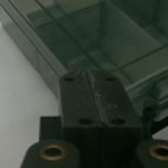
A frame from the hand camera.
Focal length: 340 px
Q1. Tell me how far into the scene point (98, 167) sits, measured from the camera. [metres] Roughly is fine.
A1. 0.08

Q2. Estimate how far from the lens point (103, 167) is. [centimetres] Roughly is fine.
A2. 8

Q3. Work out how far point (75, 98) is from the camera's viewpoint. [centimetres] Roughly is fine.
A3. 9

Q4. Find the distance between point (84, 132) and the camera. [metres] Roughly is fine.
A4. 0.08

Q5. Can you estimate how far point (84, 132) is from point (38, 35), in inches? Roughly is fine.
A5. 5

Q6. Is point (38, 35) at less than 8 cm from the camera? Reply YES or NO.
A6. NO

